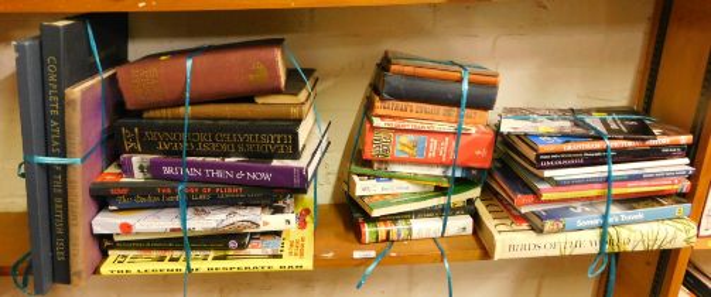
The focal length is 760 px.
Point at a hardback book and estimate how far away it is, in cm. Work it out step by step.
Position in the image: (57, 79)
Edges: (54, 280), (85, 14)
Size in the image = sqrt((85 - 54)^2 + (280 - 14)^2) = 268 px
Actual size: about 35.9 cm
Distance from the camera = focal length * actual size / size in the image = 760 * 35.9 / 268 = 101.8 cm
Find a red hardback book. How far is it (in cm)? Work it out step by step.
Position in the image: (204, 75)
Edges: (119, 85), (283, 64)
Size in the image = sqrt((283 - 119)^2 + (85 - 64)^2) = 165 px
Actual size: about 22.9 cm
Distance from the camera = focal length * actual size / size in the image = 760 * 22.9 / 165 = 105.5 cm
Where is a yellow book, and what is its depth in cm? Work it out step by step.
Position in the image: (224, 260)
Edges: (99, 272), (311, 241)
Size in the image = sqrt((311 - 99)^2 + (272 - 241)^2) = 214 px
Actual size: about 31.2 cm
Distance from the camera = focal length * actual size / size in the image = 760 * 31.2 / 214 = 110.8 cm
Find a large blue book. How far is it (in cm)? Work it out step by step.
Position in the image: (615, 215)
Edges: (529, 221), (690, 205)
Size in the image = sqrt((690 - 529)^2 + (221 - 205)^2) = 162 px
Actual size: about 24.8 cm
Distance from the camera = focal length * actual size / size in the image = 760 * 24.8 / 162 = 116.3 cm
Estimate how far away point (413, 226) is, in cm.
117.5
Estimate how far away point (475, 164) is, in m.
1.153
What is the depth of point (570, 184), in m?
1.140
